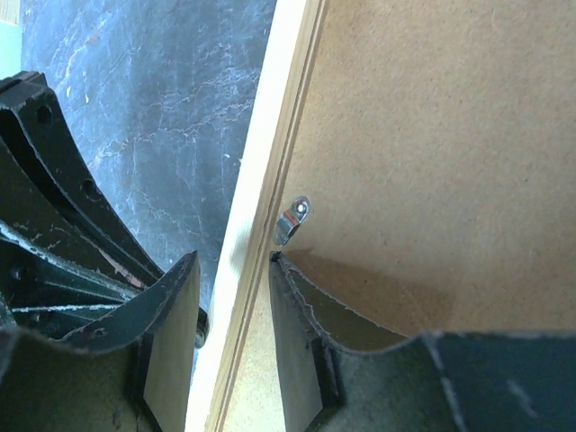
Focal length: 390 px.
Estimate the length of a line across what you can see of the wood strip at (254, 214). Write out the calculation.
Physical size ~ 1.9 cm
Endpoints: (230, 209), (274, 219)
Size in pixels = sqrt((274 - 230)**2 + (219 - 209)**2) = 45 px
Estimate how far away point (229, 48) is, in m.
0.191
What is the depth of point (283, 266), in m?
0.125
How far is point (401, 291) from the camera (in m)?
0.116
